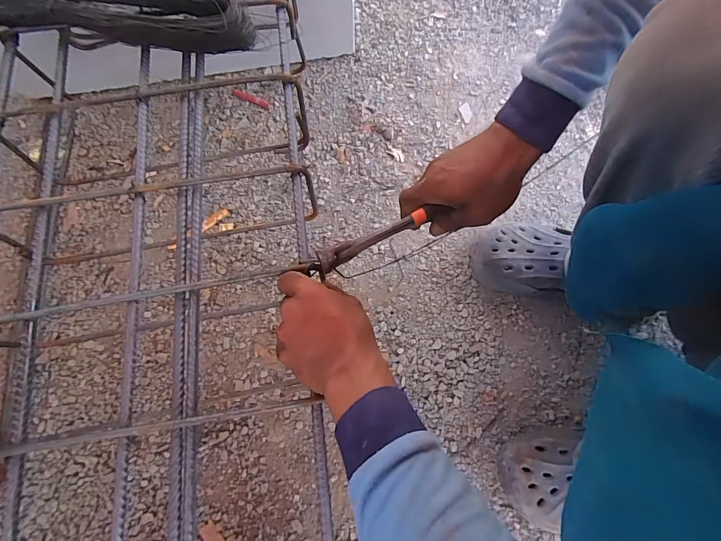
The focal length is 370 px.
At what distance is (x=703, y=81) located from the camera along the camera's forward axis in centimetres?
17.5

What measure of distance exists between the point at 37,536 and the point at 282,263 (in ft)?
1.482

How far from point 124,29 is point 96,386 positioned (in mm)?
452

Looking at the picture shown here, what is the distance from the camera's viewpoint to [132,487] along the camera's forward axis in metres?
0.481

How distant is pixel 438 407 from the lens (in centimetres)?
49.5

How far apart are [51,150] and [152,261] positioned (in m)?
0.286

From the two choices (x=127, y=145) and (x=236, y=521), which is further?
(x=127, y=145)

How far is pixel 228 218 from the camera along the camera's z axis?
596mm

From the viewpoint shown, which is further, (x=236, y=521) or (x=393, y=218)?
(x=393, y=218)

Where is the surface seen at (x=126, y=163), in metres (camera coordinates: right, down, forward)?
(-0.400, -0.182, 0.640)

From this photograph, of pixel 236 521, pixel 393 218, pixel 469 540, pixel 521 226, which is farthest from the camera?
pixel 393 218

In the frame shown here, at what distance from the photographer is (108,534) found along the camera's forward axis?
18.35 inches

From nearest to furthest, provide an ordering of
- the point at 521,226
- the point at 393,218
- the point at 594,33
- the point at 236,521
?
1. the point at 594,33
2. the point at 236,521
3. the point at 521,226
4. the point at 393,218

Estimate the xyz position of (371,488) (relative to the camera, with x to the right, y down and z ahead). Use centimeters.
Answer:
(0.7, 12.8, 22.0)

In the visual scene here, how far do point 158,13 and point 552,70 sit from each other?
43.9 centimetres

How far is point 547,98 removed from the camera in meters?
0.302

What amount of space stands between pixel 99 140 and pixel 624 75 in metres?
0.755

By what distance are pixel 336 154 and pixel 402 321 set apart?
0.994ft

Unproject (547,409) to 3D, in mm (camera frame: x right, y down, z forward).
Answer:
(246, 183, 493)

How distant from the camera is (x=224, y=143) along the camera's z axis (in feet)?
2.107

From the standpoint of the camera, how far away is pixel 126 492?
480 millimetres

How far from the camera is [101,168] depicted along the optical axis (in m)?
0.633
